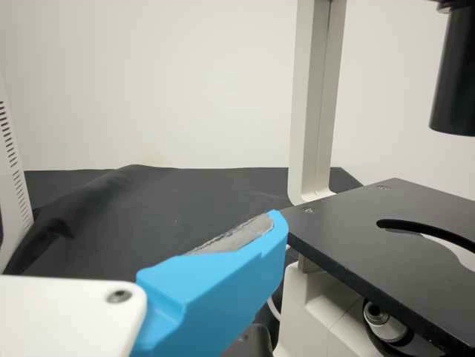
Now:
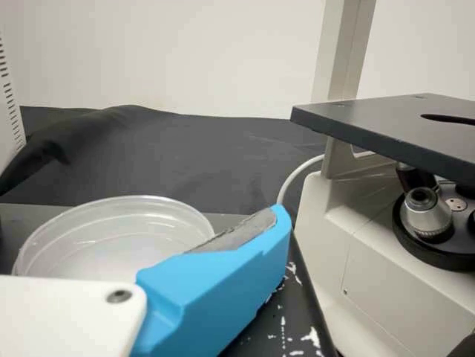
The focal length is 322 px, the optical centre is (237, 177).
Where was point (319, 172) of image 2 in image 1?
[296, 265]
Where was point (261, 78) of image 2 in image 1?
[254, 131]
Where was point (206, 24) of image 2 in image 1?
[200, 87]
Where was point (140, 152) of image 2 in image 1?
[141, 218]
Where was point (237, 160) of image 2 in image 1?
[234, 220]
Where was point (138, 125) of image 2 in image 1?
[139, 186]
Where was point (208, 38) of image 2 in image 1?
[202, 99]
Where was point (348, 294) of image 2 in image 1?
out of view
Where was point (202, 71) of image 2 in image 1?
[199, 128]
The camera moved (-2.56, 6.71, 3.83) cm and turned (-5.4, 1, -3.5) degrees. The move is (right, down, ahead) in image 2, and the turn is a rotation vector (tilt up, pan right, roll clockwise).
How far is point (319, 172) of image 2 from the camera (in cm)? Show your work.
In image 1: (296, 265)
Lens distortion: small
With the camera's turn undone = (296, 265) rotated by (5.4, -1, 3.5) degrees = (285, 236)
Parallax in y = 236 - 172 = 64 px
Pixels from centre = 236 - 177 = 59 px
Depth = (focal length · move down - pixels from centre · move ahead) / parallax = (322 · 6.71 - 59 · 3.83) / 64 = (2160.62 - 225.97) / 64 = 1934.65 / 64 = 30.2 cm
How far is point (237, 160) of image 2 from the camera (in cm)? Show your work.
In image 1: (234, 220)
Lens distortion: small
With the camera's turn undone = (234, 220) rotated by (5.4, -1, 3.5) degrees = (227, 189)
Parallax in y = 189 - 160 = 29 px
Pixels from centre = 189 - 177 = 12 px
Depth = (focal length · move down - pixels from centre · move ahead) / parallax = (322 · 6.71 - 12 · 3.83) / 29 = (2160.62 - 45.96) / 29 = 2114.66 / 29 = 72.9 cm
